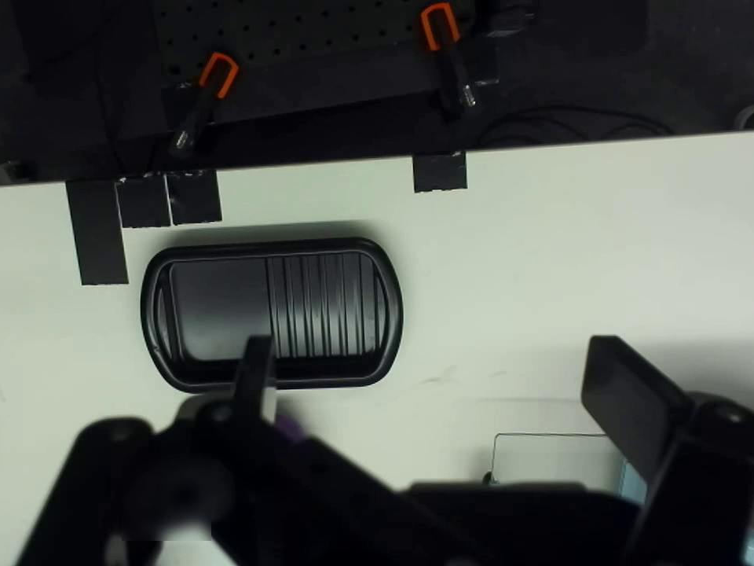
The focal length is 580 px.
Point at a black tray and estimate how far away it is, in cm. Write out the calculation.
Location: (306, 292)
Edges: (142, 320), (402, 310)
Apparent size = √((402 − 142)² + (320 − 310)²) = 260 px
True size ≈ 26.1 cm
Depth = focal length × true size / apparent size = 580 × 26.1 / 260 = 58.2 cm
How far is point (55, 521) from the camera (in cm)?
8.7
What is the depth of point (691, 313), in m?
0.569
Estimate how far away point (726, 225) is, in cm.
54.3
